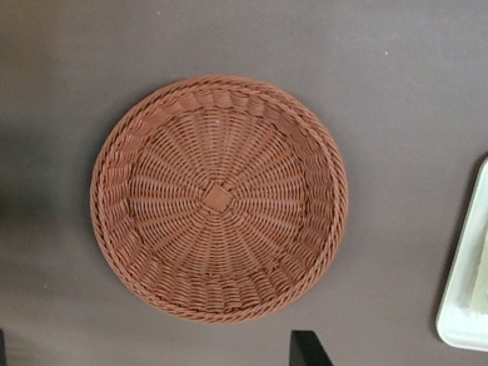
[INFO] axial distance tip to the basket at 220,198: 42.8 centimetres
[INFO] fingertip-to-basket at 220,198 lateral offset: 5.5 centimetres to the right
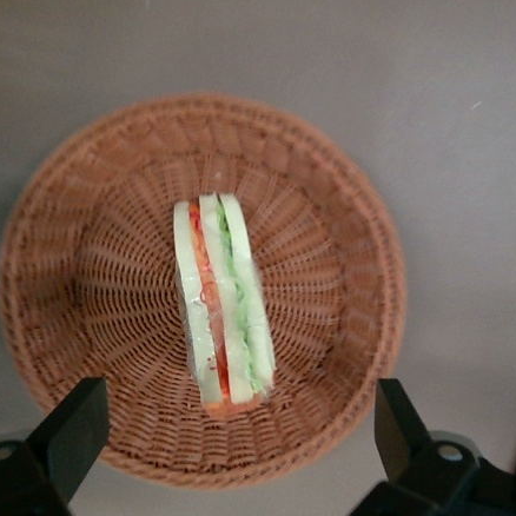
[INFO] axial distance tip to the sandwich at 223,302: 12.5 centimetres
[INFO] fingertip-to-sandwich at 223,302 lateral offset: 2.2 centimetres to the left
